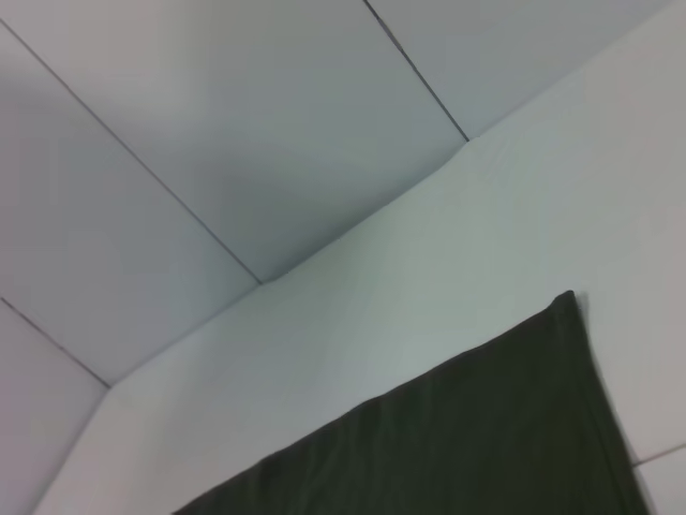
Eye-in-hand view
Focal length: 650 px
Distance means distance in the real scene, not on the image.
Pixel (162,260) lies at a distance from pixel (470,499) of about 0.71 m.
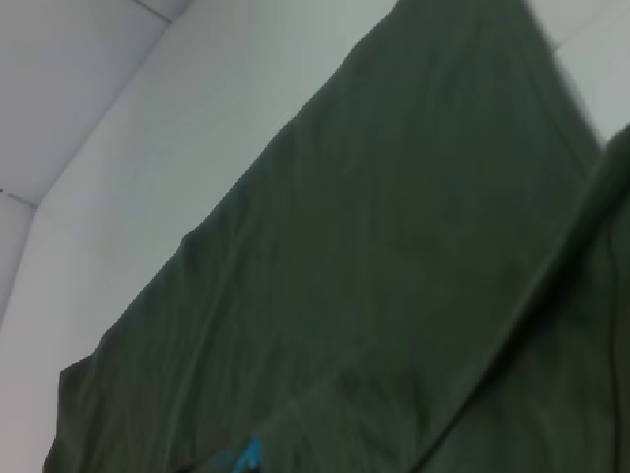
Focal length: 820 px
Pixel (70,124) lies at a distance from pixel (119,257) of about 0.37 m.
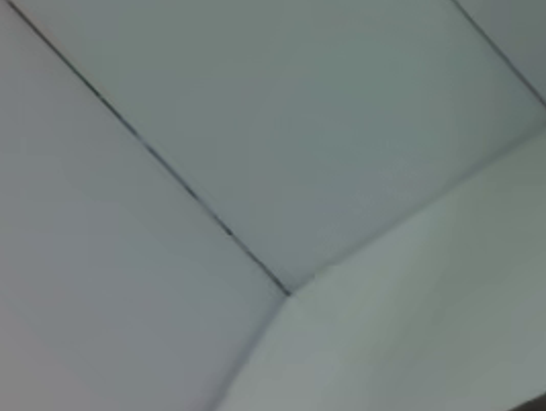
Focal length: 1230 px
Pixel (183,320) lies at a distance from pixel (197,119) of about 0.19 m.
